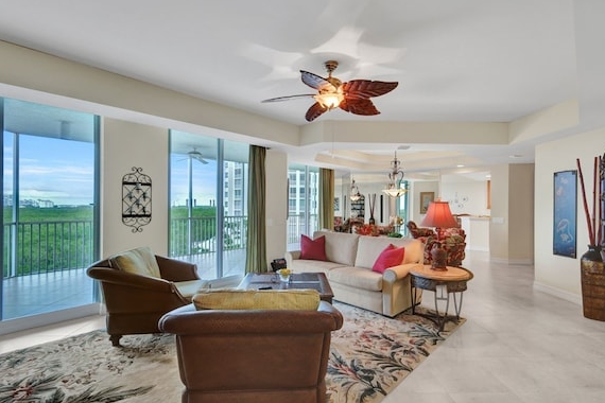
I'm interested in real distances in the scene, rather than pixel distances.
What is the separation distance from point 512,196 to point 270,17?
746 cm

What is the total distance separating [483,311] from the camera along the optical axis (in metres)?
4.05

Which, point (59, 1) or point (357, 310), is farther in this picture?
point (357, 310)

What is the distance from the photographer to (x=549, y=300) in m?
4.53

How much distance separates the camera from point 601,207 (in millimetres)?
3619

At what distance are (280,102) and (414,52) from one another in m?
2.02

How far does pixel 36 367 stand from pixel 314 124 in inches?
183

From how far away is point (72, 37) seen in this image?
2686mm

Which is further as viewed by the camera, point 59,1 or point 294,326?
point 59,1

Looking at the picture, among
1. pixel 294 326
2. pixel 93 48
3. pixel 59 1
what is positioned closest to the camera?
pixel 294 326

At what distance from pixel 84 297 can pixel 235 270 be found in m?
2.34

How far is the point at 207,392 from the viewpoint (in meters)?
1.72

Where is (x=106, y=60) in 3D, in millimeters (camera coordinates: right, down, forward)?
(-1975, -1417, 3125)

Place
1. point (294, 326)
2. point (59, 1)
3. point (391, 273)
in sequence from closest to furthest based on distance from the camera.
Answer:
point (294, 326), point (59, 1), point (391, 273)

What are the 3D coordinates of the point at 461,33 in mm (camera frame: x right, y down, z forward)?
(1281, -1357, 2484)

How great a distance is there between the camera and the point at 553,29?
2385 millimetres

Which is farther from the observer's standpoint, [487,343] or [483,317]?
[483,317]

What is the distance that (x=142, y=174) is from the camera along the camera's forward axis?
14.2 ft

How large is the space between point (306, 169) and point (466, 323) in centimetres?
565

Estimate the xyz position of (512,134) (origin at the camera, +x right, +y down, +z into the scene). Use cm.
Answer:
(349, -112, 509)

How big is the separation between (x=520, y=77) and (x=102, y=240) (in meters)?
5.34

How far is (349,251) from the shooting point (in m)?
4.80

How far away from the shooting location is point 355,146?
18.6ft
